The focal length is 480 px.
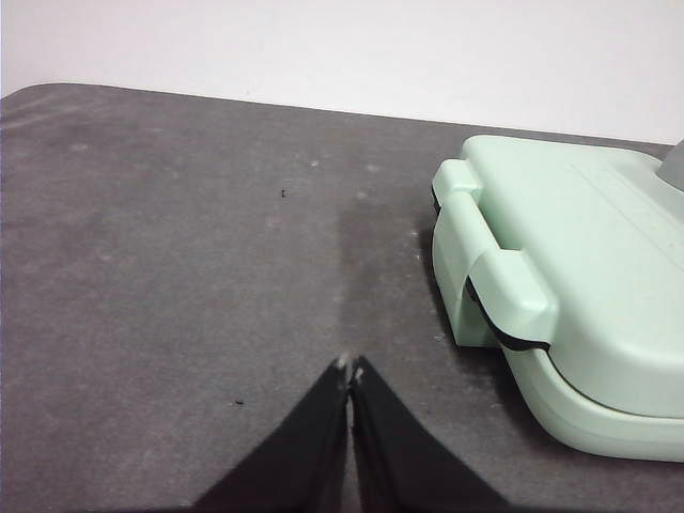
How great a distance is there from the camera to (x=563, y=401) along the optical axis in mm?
214

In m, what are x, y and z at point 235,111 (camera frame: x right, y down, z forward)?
(-0.150, -0.190, 0.636)

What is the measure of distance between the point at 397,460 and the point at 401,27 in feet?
2.17

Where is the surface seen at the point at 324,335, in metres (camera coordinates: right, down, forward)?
(-0.016, 0.049, 0.302)

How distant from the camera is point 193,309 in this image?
0.31 meters

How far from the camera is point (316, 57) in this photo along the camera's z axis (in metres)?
0.66

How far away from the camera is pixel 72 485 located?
8.11 inches

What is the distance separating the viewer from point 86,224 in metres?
0.37

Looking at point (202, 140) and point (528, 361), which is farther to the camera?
point (202, 140)

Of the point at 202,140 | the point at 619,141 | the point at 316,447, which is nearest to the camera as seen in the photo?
the point at 316,447

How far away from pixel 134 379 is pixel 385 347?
5.58 inches

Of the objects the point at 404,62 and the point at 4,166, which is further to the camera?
the point at 404,62

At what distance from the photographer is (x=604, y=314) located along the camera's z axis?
8.11 inches

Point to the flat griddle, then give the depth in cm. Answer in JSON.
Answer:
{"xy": [578, 278], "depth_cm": 22.8}

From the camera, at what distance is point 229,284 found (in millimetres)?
331

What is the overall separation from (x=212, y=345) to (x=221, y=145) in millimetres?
313

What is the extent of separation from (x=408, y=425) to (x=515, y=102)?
2.315ft

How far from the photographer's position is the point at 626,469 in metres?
0.25
